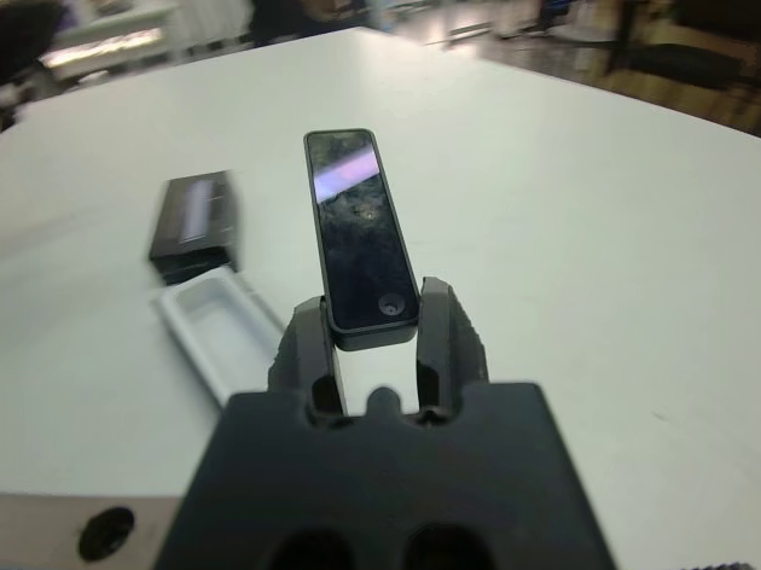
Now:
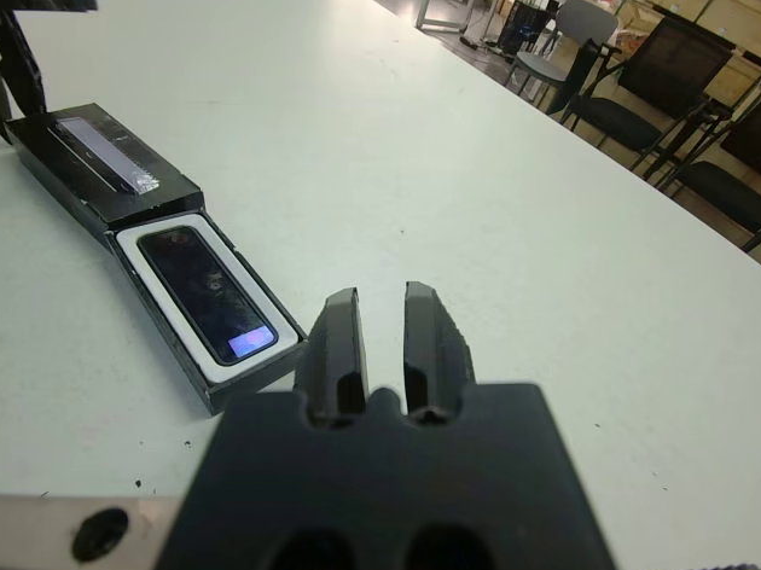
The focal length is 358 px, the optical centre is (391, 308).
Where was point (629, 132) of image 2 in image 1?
[705, 70]
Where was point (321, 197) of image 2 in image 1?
hidden
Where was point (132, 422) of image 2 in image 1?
[180, 452]
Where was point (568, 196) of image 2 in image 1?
[608, 159]
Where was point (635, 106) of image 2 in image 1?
[705, 42]
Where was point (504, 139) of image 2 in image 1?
[527, 121]
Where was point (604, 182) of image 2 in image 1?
[655, 133]
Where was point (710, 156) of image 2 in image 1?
out of view
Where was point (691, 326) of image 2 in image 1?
out of view
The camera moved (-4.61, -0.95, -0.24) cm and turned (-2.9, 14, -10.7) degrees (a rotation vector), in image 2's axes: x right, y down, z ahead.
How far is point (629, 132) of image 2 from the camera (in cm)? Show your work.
Same point in image 1: (705, 70)
Lens distortion: too large to triangulate
Depth by eye ~ 208.4 cm
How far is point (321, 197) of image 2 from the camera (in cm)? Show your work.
Same point in image 1: hidden, so can't triangulate
Depth by eye ~ 28.5 cm
